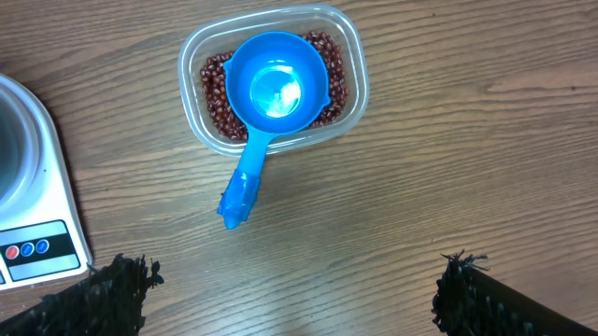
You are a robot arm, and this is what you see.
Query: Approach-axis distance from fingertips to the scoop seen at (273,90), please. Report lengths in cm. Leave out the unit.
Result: 23.1
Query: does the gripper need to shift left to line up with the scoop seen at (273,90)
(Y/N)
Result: Y.
